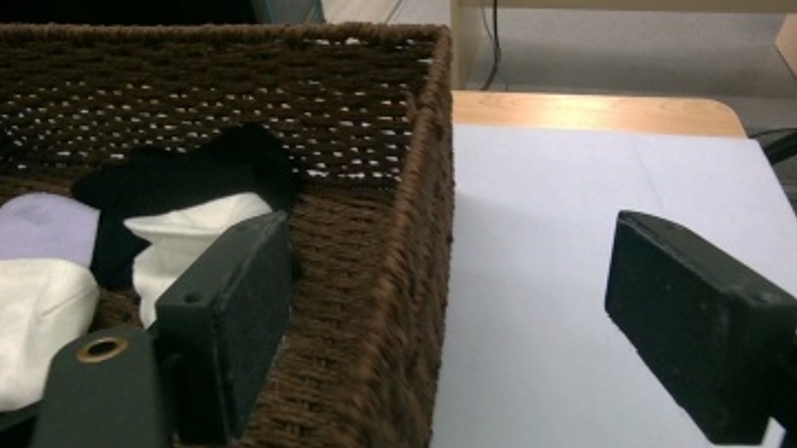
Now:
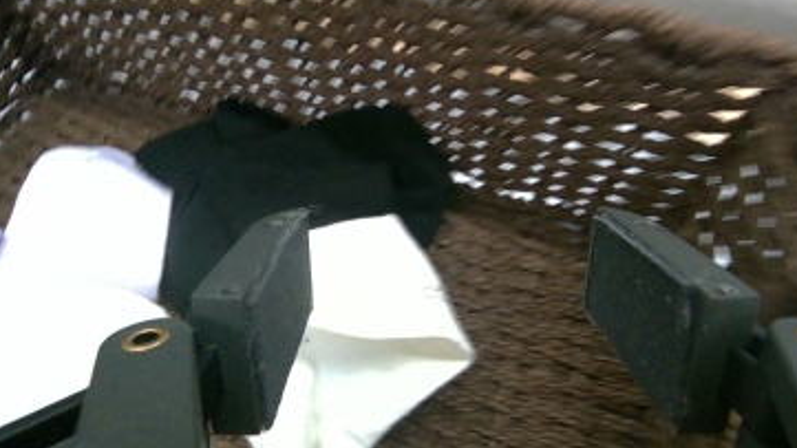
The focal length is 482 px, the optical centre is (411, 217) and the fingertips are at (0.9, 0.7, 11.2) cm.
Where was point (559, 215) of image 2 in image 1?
[383, 183]
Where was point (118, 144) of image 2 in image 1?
[62, 193]
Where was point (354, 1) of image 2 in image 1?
[203, 56]
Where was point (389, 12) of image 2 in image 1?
[225, 58]
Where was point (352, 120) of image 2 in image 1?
[224, 140]
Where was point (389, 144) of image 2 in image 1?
[249, 150]
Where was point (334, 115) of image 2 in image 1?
[213, 141]
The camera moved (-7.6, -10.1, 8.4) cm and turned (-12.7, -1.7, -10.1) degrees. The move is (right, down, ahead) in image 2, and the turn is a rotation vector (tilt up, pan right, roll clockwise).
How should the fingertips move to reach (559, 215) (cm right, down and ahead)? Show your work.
In image 1: (383, 183)
Lens distortion: small
Corrected for the turn = (383, 183) rotated by (12.7, 1.7, 10.1) degrees = (413, 69)
Parallax in x = 413 - 559 = -146 px
Pixels from centre = 413 - 411 = 2 px
Depth = (focal length · move right - pixels from centre · move ahead) / parallax = (482 · (-7.6) - 2 · 8.4) / (-146) = (-3663.2 - 16.8) / (-146) = -3680 / (-146) = 25.2 cm
Right of the camera = (x - centre x) · depth / focal length = (559 - 411) · 25.2 / 482 = 7.7 cm
Down from the camera = (y - centre y) · depth / focal length = (215 - 217) · 25.2 / 482 = -0.1 cm
From the fingertips = (right, down, depth) - fingertips = (7.7, -0.1, 25.2) - (0.9, 0.7, 11.2) = (6.8, -0.8, 14.0) cm
Between the fingers? no
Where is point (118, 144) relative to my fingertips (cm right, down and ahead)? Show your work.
In image 1: (62, 193)
Lens distortion: small
Corrected for the turn = (62, 193) rotated by (12.7, 1.7, 10.1) degrees = (86, 22)
Parallax in y = 22 - 144 = -122 px
Pixels from centre = 22 - 217 = -195 px
Depth = (focal length · move down - pixels from centre · move ahead) / parallax = (482 · (-10.1) - (-195) · 8.4) / (-122) = (-4868.2 - (-1638)) / (-122) = -3230.2 / (-122) = 26.5 cm
Right of the camera ≈ -16.3 cm
Down from the camera ≈ -4.1 cm
From the fingertips = (right, down, depth) - fingertips = (-16.3, -4.1, 26.5) - (0.9, 0.7, 11.2) = (-17.2, -4.8, 15.3) cm
Between the fingers? no
